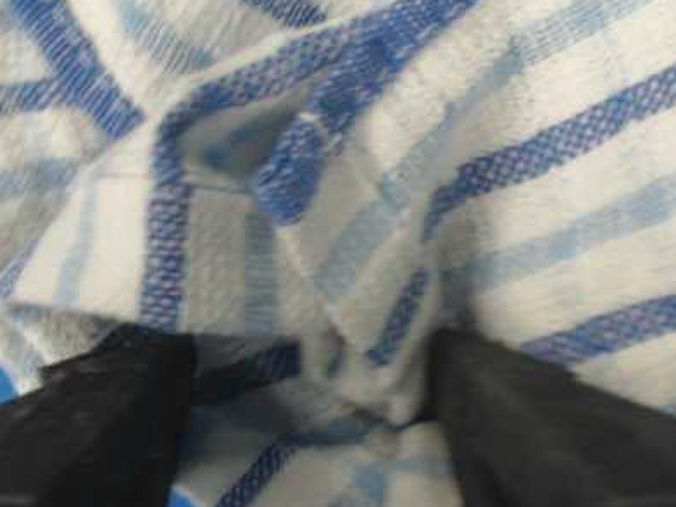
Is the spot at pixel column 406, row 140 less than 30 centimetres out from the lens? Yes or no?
yes
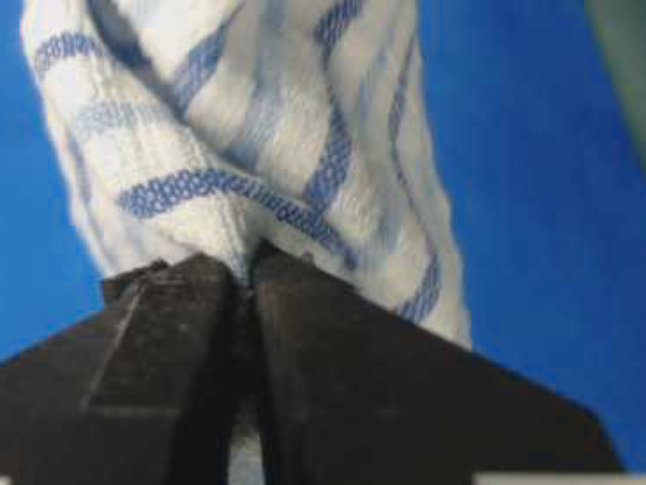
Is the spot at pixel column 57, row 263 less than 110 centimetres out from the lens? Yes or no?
yes
